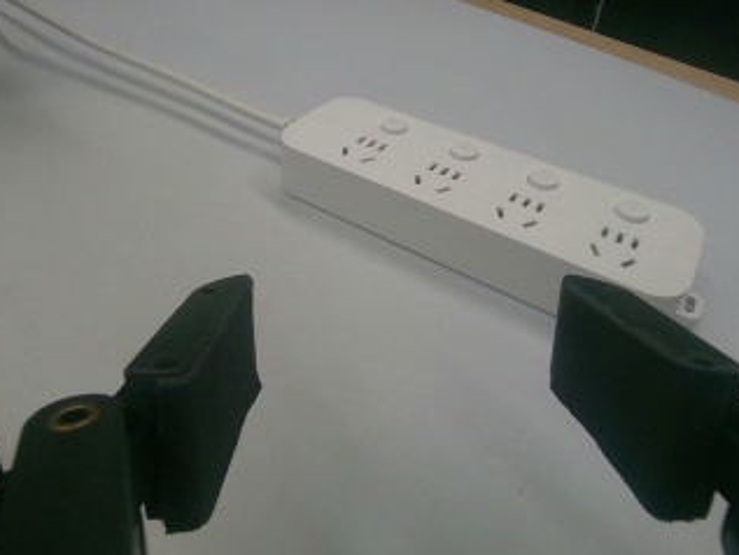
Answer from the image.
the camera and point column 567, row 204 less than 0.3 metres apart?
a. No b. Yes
b.
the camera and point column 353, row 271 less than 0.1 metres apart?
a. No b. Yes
a.
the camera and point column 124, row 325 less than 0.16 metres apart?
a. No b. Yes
a.
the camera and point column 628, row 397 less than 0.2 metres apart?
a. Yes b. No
a.
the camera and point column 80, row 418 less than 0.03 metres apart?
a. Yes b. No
b.
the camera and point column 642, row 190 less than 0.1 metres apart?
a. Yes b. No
b.
